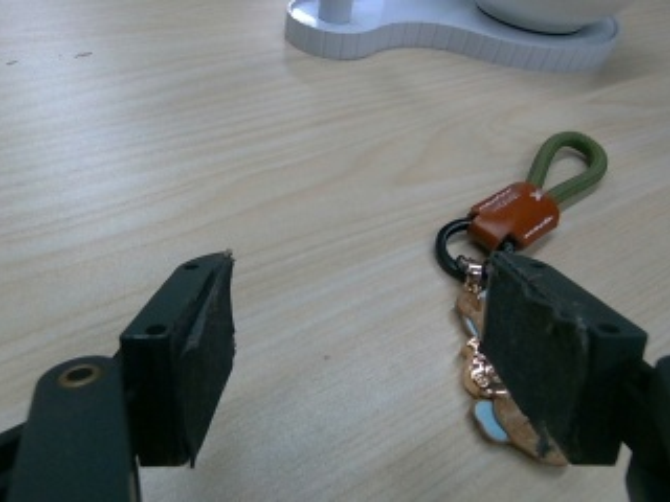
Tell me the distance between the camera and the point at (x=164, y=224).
Looks like 16.2 centimetres.

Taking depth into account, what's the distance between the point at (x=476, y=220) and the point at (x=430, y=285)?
About 3.2 centimetres apart.

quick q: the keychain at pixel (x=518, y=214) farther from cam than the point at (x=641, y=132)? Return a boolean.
false

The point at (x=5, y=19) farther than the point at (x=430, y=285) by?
Roughly 8.6 centimetres farther from the camera.

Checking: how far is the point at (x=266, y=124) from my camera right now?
I'd say 21.2 centimetres.

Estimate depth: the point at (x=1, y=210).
Roughly 15.6 centimetres from the viewpoint.

